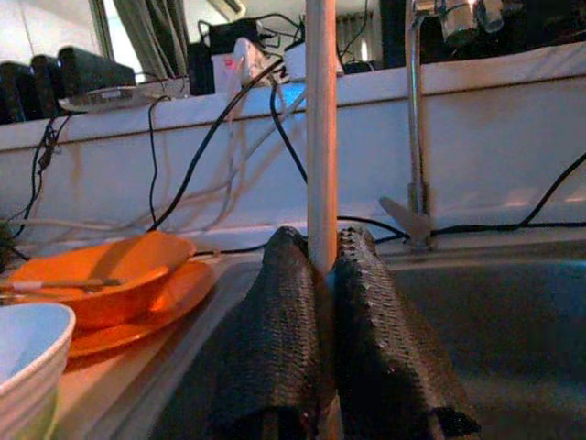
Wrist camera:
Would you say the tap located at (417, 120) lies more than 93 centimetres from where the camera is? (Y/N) N
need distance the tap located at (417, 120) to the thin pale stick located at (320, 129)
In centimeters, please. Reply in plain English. As the crow flies, the tap located at (417, 120) to the thin pale stick located at (320, 129) is 41.6 centimetres.
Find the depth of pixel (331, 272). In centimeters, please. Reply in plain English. The distance from the camera to pixel (331, 272) is 8.3 centimetres.
